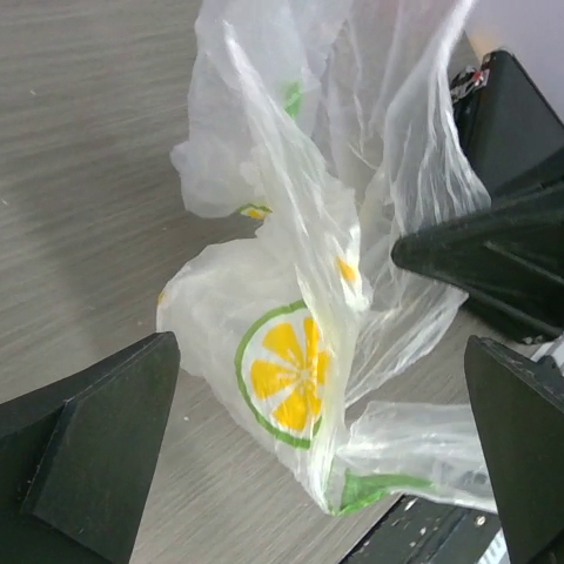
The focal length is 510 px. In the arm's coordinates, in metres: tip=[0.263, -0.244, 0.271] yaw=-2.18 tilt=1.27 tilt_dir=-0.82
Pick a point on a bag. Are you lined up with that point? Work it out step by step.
Bag: pixel (261, 308)
Spot straight below the gripper: (115, 410)
Error right in the image ≈ 0.010 m
Error up in the image ≈ 0.028 m
Image right, in the arm's axes = (cos(yaw), sin(yaw)) = (cos(-2.18), sin(-2.18)) = (-0.572, -0.820)
Image up, in the arm's axes = (-sin(yaw), cos(yaw)) = (0.820, -0.572)
Move = error right × image right + error up × image up = 0.010 × (-0.572, -0.820) + 0.028 × (0.820, -0.572) = (0.017, -0.024) m
Goal = tip + move = (0.263, -0.244) + (0.017, -0.024) = (0.280, -0.268) m
Length of the move = √(0.017² + (-0.024)²) = 0.029 m
Lined up (within 0.02 m)? 0.029 ≥ 0.02, so no
